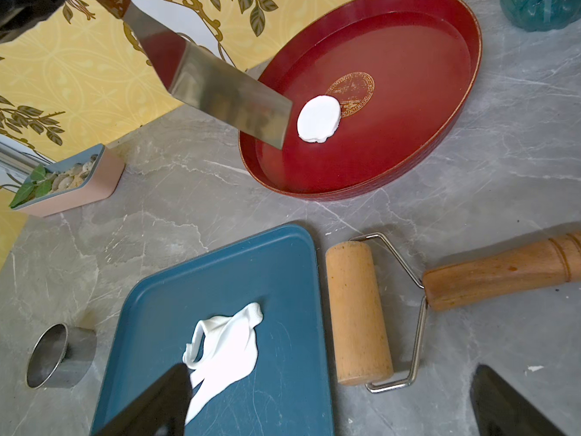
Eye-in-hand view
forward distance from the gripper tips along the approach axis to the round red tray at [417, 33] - 358 mm
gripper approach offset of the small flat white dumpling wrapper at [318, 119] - 312 mm
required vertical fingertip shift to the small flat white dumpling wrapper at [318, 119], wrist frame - 23 mm up
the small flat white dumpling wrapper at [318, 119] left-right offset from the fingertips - 11 mm left
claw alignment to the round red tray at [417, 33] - 112 mm right and 113 mm up
